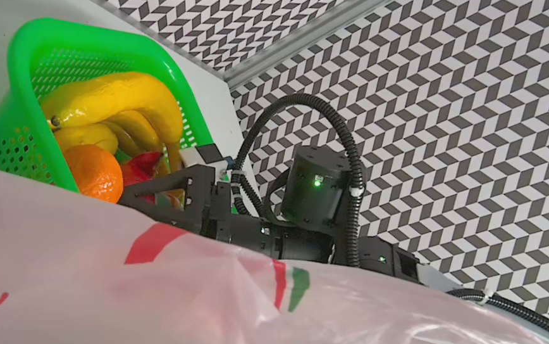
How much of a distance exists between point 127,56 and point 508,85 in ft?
2.140

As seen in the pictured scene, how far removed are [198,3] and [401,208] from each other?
50.3 centimetres

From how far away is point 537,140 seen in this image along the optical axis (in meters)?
0.789

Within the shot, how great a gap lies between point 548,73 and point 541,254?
0.278m

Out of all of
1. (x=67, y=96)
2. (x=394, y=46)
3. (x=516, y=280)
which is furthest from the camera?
(x=394, y=46)

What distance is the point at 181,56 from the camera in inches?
32.75

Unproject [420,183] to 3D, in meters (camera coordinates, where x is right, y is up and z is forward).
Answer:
(0.262, -0.025, 0.844)

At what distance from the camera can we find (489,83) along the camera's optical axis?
32.20 inches

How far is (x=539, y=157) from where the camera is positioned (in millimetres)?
786

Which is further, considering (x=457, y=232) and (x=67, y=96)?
(x=457, y=232)

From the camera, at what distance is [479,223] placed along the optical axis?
0.808 metres

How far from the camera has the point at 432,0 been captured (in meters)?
0.859

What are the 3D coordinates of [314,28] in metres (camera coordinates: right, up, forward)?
(0.074, 0.264, 0.911)

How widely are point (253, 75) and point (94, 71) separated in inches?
22.19

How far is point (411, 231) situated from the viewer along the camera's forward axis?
33.24 inches

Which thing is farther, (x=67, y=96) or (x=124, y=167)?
(x=124, y=167)

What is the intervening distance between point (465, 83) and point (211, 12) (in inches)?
18.01

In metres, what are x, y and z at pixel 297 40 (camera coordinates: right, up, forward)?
(0.042, 0.247, 0.922)

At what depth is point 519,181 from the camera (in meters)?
0.793

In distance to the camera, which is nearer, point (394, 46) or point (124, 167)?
point (124, 167)

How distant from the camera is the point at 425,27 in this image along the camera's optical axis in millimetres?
860

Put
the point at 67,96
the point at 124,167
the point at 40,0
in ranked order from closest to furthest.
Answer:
the point at 67,96, the point at 124,167, the point at 40,0

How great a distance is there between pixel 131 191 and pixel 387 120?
61.8 cm
